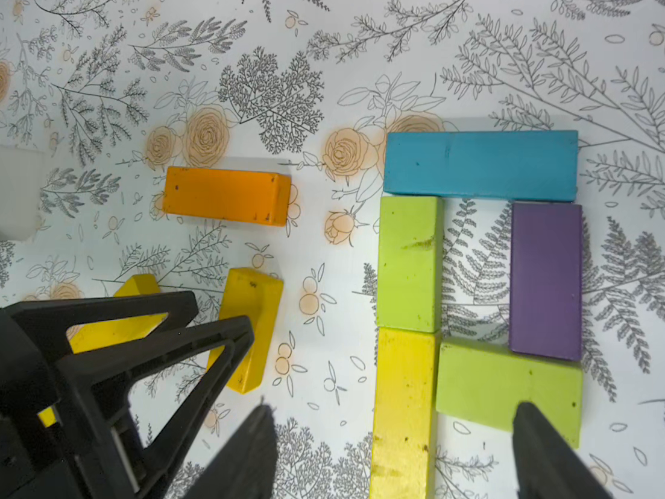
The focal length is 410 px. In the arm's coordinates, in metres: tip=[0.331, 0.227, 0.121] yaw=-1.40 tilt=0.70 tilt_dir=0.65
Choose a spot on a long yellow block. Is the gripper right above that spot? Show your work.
Long yellow block: pixel (409, 351)
Spot straight below the gripper: (466, 348)
Gap right in the image: about -0.027 m
Gap up in the image: about -0.003 m
Image right, in the arm's axes = (cos(yaw), sin(yaw)) = (cos(-1.40), sin(-1.40)) = (0.170, -0.985)
Image up, in the arm's axes = (-sin(yaw), cos(yaw)) = (0.985, 0.170)
Move = gap right * image right + gap up * image up = -0.027 * (0.170, -0.985) + (-0.003) * (0.985, 0.170) = (-0.008, 0.026) m
New position = tip + move = (0.331, 0.227) + (-0.008, 0.026) = (0.323, 0.253) m
Distance to move = sqrt((-0.008)^2 + 0.026^2) = 0.027 m
Lined up (within 0.02 m)? 0.027 >= 0.02, so no
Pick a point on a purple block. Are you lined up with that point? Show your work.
Purple block: pixel (545, 225)
Spot straight below the gripper: (466, 348)
Gap right in the image: about 0.036 m
Gap up in the image: about 0.051 m
Image right, in the arm's axes = (cos(yaw), sin(yaw)) = (cos(-1.40), sin(-1.40)) = (0.170, -0.985)
Image up, in the arm's axes = (-sin(yaw), cos(yaw)) = (0.985, 0.170)
Move = gap right * image right + gap up * image up = 0.036 * (0.170, -0.985) + 0.051 * (0.985, 0.170) = (0.056, -0.027) m
New position = tip + move = (0.331, 0.227) + (0.056, -0.027) = (0.387, 0.200) m
Distance to move = sqrt(0.056^2 + (-0.027)^2) = 0.062 m
Lined up (within 0.02 m)? 0.062 >= 0.02, so no
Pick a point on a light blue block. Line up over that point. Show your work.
Light blue block: pixel (505, 165)
Spot straight below the gripper: (466, 348)
Gap right in the image: about 0.020 m
Gap up in the image: about 0.077 m
Image right, in the arm's axes = (cos(yaw), sin(yaw)) = (cos(-1.40), sin(-1.40)) = (0.170, -0.985)
Image up, in the arm's axes = (-sin(yaw), cos(yaw)) = (0.985, 0.170)
Move = gap right * image right + gap up * image up = 0.020 * (0.170, -0.985) + 0.077 * (0.985, 0.170) = (0.079, -0.007) m
New position = tip + move = (0.331, 0.227) + (0.079, -0.007) = (0.410, 0.220) m
Distance to move = sqrt(0.079^2 + (-0.007)^2) = 0.079 m
Lined up before the move (within 0.02 m)? 0.079 >= 0.02, so no
